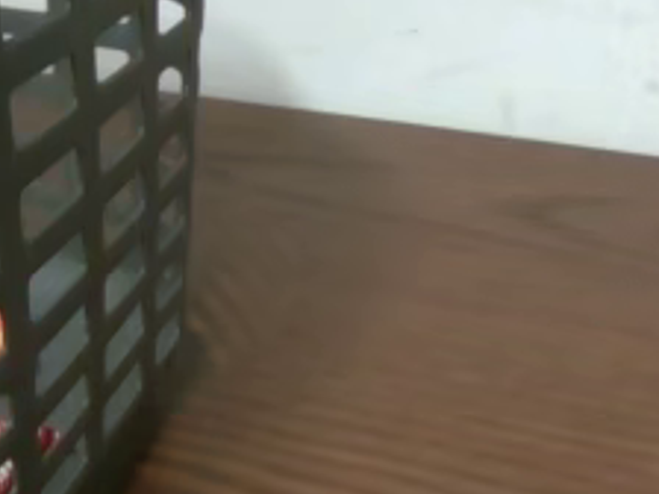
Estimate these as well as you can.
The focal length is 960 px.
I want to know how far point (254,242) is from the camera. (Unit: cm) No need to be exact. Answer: 49 cm
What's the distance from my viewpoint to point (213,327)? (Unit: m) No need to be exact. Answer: 0.43 m
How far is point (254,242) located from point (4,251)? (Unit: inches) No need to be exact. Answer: 11 in
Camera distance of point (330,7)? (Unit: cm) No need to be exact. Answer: 61 cm
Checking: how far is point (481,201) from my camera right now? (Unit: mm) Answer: 531 mm
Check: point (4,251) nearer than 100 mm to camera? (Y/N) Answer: N
